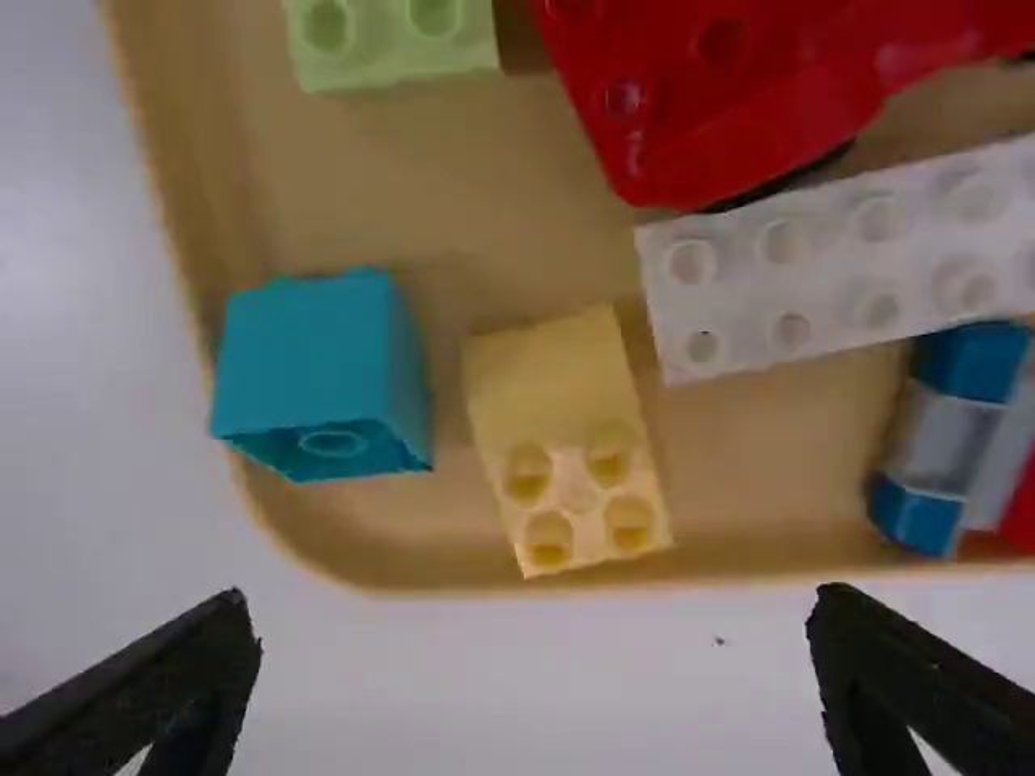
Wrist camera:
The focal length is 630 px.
Query: width of the pale yellow block located at <574, 438>? Say it as you would aloud.
Result: three centimetres
Query: Tell me how far into the scene the light green block located at <390, 33> sits, measured from the camera. Say it as you would aloud.
Result: nine centimetres
Query: Estimate, in the real 3D scene, the distance from the pale yellow block located at <574, 438> to the white plate located at <833, 261>. Say it as you would aloud.
Result: six centimetres
Query: Am I right that the teal block located at <316, 361> is wider than 8 centimetres?
Result: nope
Query: Tell me the distance from the camera to the pale yellow block located at <574, 438>. Say it as you would aloud.
Result: twelve centimetres
Query: Find the distance between the white plate and the camera. Say it as you would aloud.
Result: eleven centimetres
